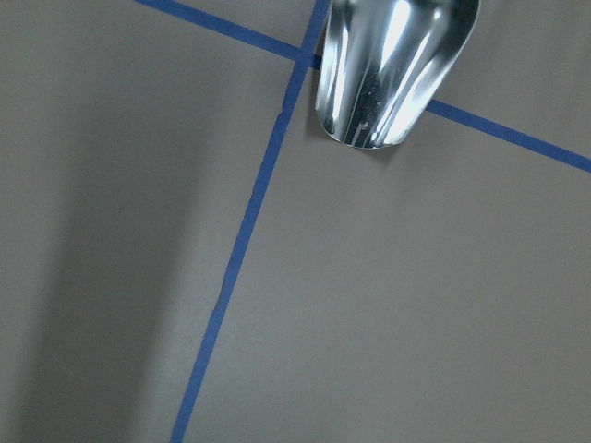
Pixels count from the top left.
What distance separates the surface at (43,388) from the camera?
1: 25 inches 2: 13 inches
2: 13 inches
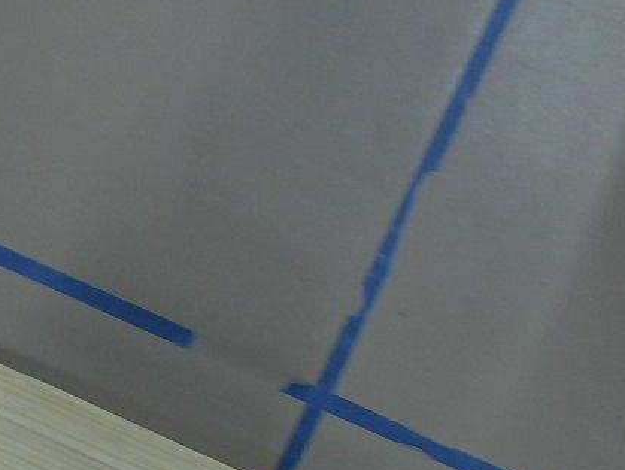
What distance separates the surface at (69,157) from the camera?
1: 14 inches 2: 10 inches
1: 14 inches
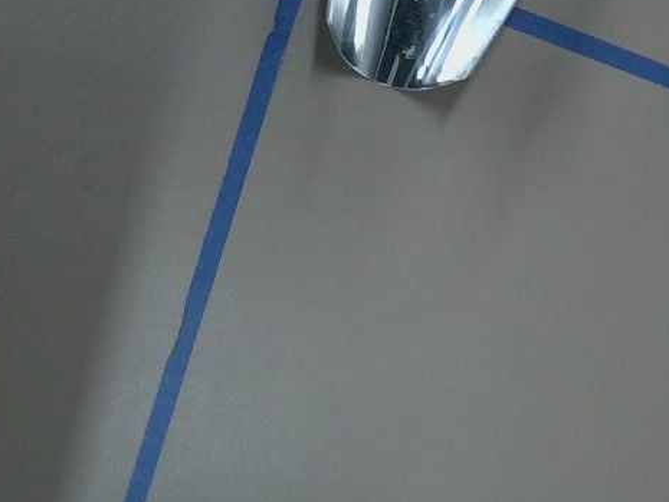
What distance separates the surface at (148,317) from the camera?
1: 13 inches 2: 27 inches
1: 13 inches
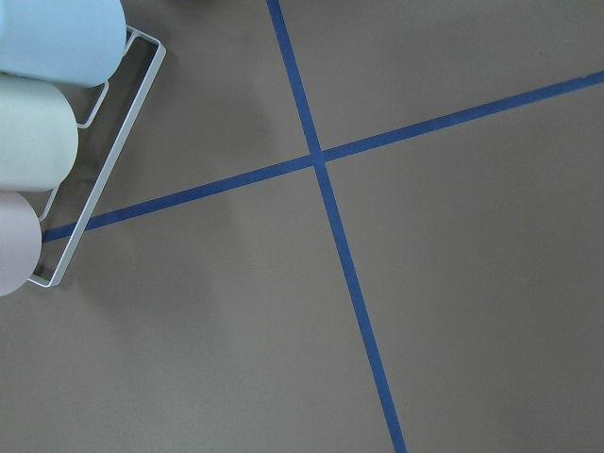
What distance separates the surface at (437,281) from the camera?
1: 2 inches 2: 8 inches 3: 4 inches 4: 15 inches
4: 15 inches
